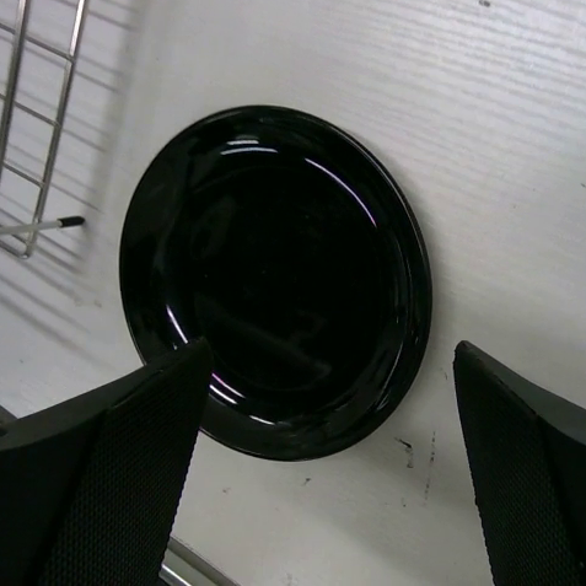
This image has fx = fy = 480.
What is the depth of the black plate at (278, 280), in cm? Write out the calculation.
True size ≈ 14.7 cm
Opposite edges: (164, 146), (390, 414)
Size in the image = √((390 - 164)² + (414 - 146)²) = 351 px
Distance from the camera = focal length · true size / size in the image = 480 · 14.7 / 351 = 20.1 cm
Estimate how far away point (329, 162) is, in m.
0.184
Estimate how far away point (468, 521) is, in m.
0.206
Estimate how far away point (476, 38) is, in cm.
17.3
